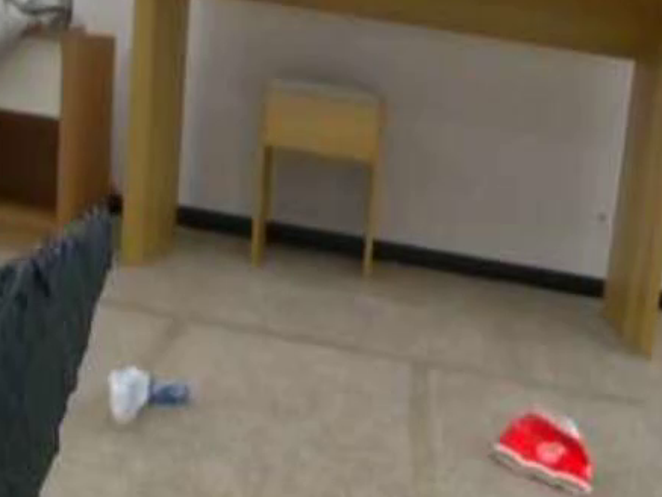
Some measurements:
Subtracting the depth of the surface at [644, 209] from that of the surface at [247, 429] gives -2.1 ft.
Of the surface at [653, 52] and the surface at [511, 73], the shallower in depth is the surface at [653, 52].
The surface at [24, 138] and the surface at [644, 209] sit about 5.7 ft from each other.
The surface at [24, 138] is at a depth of 7.1 ft.
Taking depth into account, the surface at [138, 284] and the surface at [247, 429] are 2.3 ft apart.
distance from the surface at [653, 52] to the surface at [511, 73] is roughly 1.4 ft
